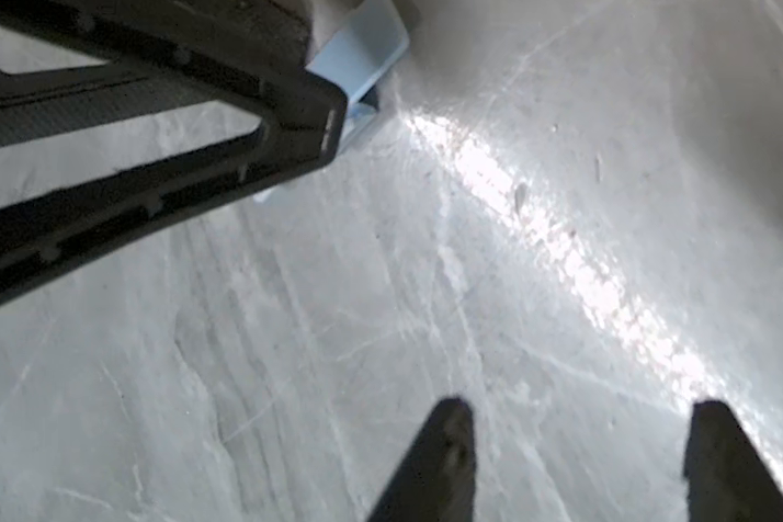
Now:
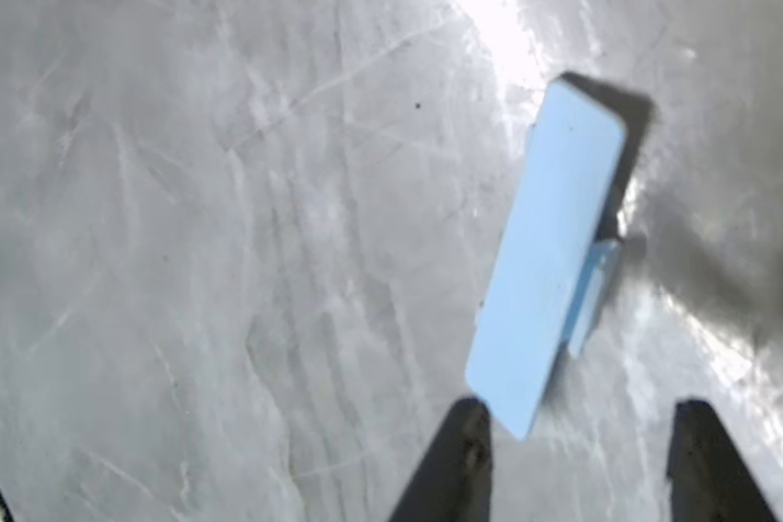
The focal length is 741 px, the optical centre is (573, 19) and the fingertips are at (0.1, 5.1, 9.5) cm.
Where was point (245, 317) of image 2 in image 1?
[170, 315]
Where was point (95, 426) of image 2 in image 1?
[60, 461]
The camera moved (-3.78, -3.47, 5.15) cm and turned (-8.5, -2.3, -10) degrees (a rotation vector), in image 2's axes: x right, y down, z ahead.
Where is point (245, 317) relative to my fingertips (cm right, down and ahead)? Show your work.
In image 1: (170, 315)
Lens distortion: small
Without the rotation = (170, 315) rotated by (8.5, 2.3, 10) degrees = (189, 123)
Disparity in y = 123 - 317 = -194 px
Pixels from centre = 123 - 19 = 104 px
Depth = (focal length · move down - pixels from centre · move ahead) / disparity = (741 · (-3.47) - 104 · 5.15) / (-194) = (-2571.27 - 535.6) / (-194) = -3106.87 / (-194) = 16.0 cm
Right of the camera ≈ -7.1 cm
Down from the camera ≈ 6.0 cm
From the fingertips = (right, down, depth) - fingertips = (-7.1, 6.0, 16.0) - (0.1, 5.1, 9.5) = (-7.2, 0.9, 6.5) cm
Between the fingers? no
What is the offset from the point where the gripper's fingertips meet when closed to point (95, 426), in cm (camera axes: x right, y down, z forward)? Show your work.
In image 1: (60, 461)
Lens distortion: small
Without the rotation = (60, 461) rotated by (8.5, 2.3, 10) degrees = (80, 232)
Disparity in y = 232 - 426 = -194 px
Pixels from centre = 232 - 19 = 213 px
Depth = (focal length · move down - pixels from centre · move ahead) / disparity = (741 · (-3.47) - 213 · 5.15) / (-194) = (-2571.27 - 1096.95) / (-194) = -3668.22 / (-194) = 18.9 cm
Right of the camera ≈ -12.2 cm
Down from the camera ≈ 9.7 cm
From the fingertips = (right, down, depth) - fingertips = (-12.2, 9.7, 18.9) - (0.1, 5.1, 9.5) = (-12.3, 4.6, 9.4) cm
Between the fingers? no
